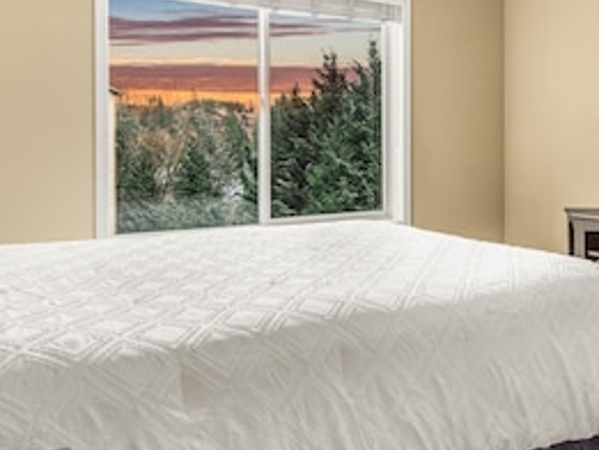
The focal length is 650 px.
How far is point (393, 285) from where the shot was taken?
5.53 feet

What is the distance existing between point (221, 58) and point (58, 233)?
1.34m

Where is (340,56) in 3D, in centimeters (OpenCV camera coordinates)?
(29, -112, 423)

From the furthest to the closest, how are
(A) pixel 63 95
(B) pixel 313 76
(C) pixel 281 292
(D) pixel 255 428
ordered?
(B) pixel 313 76 > (A) pixel 63 95 > (C) pixel 281 292 > (D) pixel 255 428

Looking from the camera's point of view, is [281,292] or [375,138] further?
[375,138]

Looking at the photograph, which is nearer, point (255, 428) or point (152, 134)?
point (255, 428)

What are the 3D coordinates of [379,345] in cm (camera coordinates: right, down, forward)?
(18, 26, 145)

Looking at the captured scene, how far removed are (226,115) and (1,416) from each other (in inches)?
113

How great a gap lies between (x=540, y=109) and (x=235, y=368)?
3724 millimetres

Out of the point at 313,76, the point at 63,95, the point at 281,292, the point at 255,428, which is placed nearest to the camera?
the point at 255,428

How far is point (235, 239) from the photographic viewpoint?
2.53 metres

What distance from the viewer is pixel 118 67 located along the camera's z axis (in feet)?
11.8

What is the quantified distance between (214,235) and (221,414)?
4.79 feet

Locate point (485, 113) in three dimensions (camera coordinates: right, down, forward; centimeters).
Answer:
(137, -82, 458)

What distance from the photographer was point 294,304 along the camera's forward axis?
1510 mm

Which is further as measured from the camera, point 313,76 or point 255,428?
point 313,76

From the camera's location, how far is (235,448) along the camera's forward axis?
128cm

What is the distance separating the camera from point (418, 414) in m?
1.46

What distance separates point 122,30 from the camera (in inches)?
143

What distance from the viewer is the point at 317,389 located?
4.49 ft

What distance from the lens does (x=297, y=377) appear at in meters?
1.35

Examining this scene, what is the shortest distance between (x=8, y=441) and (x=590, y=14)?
4.05 meters

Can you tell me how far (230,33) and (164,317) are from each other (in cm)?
276
